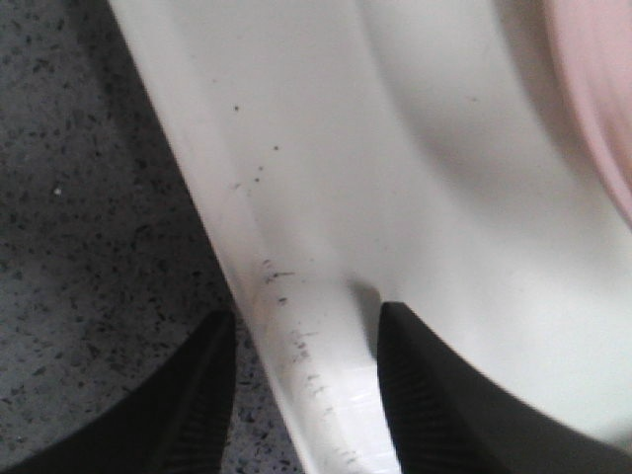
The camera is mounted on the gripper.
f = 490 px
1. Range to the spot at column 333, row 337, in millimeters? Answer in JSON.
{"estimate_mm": 128}
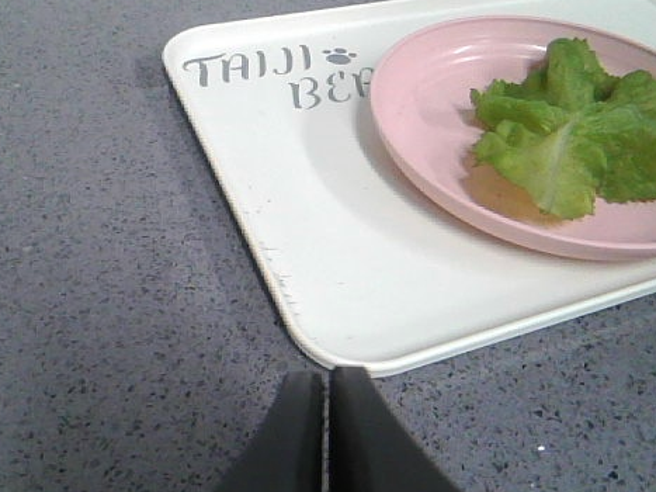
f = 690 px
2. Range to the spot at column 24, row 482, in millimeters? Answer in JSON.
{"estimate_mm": 231}
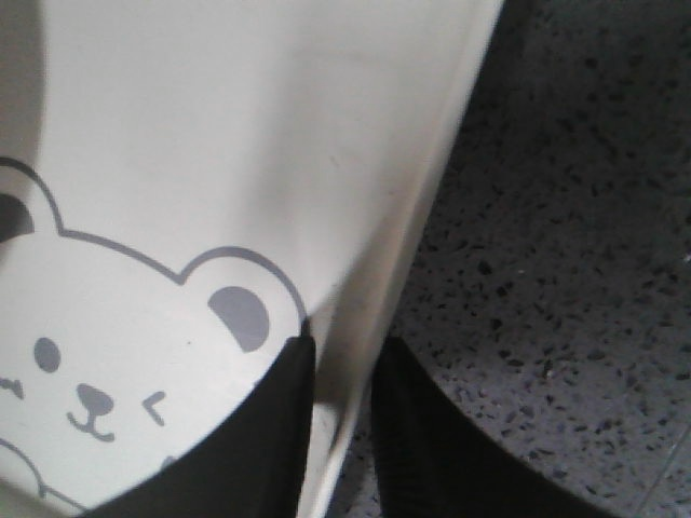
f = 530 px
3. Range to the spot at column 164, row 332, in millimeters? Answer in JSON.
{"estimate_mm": 147}
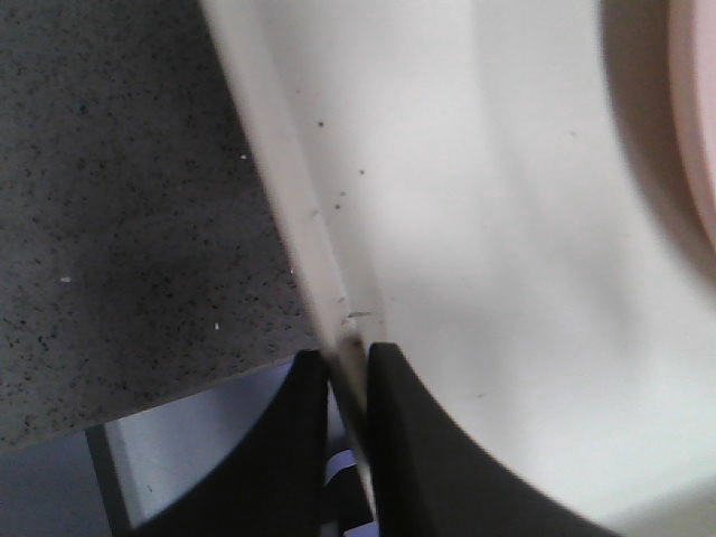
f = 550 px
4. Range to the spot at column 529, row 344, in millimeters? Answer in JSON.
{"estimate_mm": 137}
